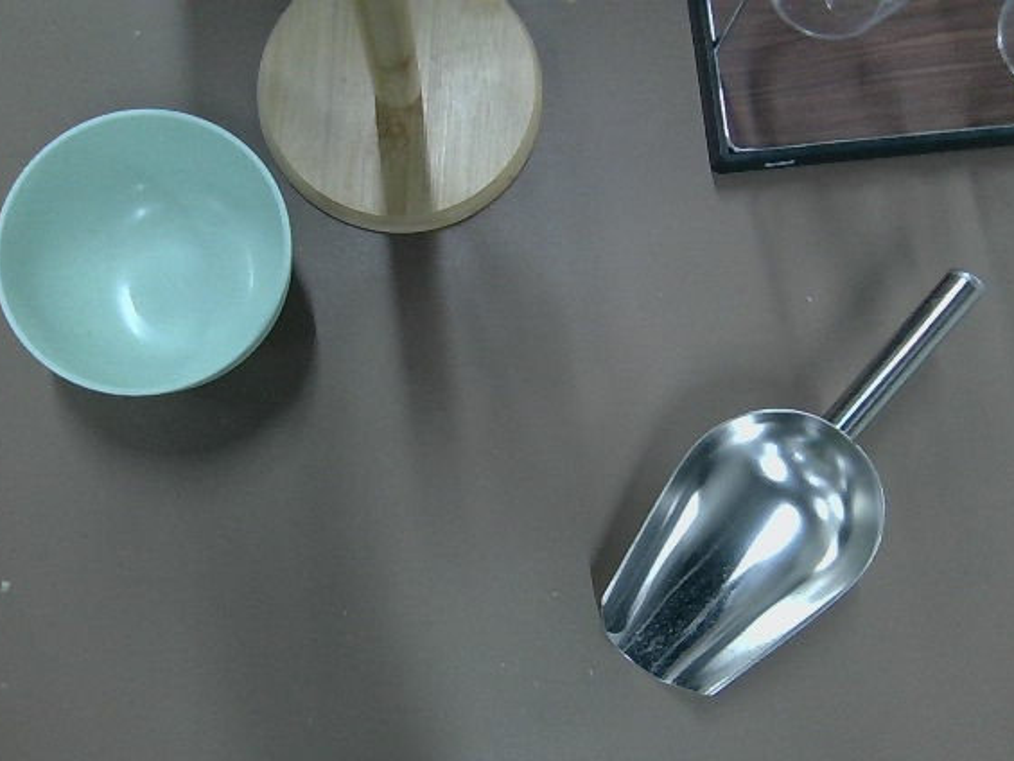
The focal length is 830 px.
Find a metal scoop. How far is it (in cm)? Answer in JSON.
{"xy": [760, 533], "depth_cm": 39.9}
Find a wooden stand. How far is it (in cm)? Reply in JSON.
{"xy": [401, 106], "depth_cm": 43.0}
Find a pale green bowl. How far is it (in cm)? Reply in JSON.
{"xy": [140, 255], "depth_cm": 42.1}
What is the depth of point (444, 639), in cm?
41.6
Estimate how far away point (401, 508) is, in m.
0.42
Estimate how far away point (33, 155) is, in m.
0.44
